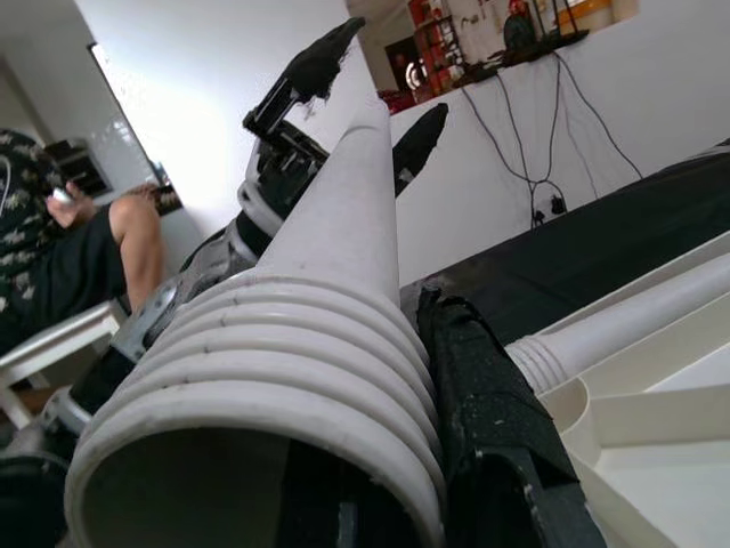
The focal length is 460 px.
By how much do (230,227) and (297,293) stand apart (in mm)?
219

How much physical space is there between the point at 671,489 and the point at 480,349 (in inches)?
8.18

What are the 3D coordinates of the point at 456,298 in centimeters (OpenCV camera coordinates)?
(1.8, 0.6, 8.8)

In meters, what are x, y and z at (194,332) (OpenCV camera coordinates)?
(-0.024, 0.009, 0.064)

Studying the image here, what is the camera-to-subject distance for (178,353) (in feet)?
0.20

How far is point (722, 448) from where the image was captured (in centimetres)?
22.0

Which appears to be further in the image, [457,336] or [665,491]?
[665,491]

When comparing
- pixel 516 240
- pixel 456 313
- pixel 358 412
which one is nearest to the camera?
pixel 358 412

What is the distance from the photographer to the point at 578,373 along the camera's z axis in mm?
270

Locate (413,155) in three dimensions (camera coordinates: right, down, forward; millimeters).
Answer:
(30, -68, 283)

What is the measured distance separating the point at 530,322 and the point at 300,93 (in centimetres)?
26.5

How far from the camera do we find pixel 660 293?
0.997 ft

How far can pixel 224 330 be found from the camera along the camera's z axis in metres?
0.06

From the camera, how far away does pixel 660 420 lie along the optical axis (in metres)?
0.23

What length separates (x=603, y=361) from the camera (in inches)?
10.87

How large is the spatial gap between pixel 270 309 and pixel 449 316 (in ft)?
0.11

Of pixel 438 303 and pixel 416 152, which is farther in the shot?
pixel 416 152

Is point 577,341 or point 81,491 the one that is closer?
point 81,491

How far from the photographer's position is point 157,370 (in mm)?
62

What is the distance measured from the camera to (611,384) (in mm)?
273

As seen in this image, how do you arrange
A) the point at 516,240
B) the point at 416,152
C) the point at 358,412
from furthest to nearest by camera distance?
the point at 516,240 > the point at 416,152 > the point at 358,412

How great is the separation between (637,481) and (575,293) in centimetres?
20.6
